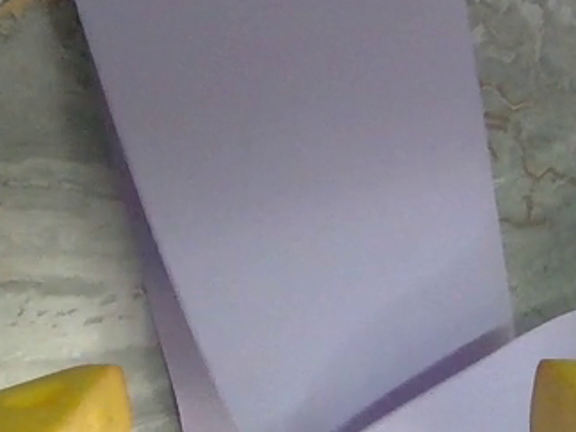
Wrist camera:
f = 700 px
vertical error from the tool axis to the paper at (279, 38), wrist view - Up: 1.2 inches.
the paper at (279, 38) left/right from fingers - Left: 0.4 inches.
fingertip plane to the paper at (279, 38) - 2.5 inches.
